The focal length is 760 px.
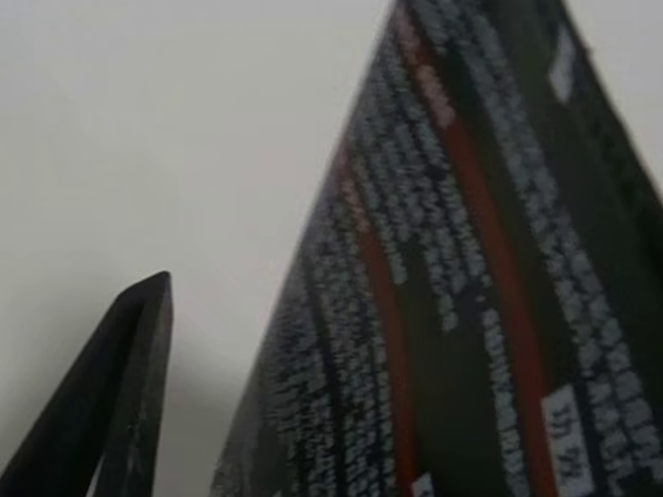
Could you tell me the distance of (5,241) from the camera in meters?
0.201

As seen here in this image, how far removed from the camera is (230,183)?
0.744 ft

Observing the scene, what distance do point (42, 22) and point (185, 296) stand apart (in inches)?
4.91

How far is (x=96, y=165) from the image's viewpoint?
0.732ft

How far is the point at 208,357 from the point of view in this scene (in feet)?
0.622

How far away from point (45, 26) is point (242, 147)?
8.7cm

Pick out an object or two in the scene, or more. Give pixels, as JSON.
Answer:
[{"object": "black squeeze tube", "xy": [481, 354]}]

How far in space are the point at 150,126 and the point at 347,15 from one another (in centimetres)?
9.2

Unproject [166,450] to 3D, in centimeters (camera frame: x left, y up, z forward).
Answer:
(3.9, -4.8, 17.3)

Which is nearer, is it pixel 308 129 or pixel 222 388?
pixel 222 388

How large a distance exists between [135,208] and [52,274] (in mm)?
32

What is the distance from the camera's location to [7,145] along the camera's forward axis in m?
0.222

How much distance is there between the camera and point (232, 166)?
231 mm

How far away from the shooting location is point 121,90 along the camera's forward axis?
0.244m

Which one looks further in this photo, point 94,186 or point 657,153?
point 657,153

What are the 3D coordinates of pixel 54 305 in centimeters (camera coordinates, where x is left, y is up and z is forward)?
(7.3, -1.5, 19.1)

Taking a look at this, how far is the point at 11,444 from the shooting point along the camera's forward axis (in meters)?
0.167
